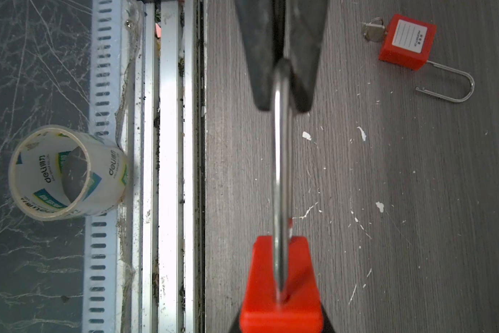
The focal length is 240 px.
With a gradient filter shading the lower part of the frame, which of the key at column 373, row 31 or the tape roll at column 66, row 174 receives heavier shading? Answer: The tape roll
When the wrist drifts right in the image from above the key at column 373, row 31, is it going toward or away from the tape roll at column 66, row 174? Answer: Away from
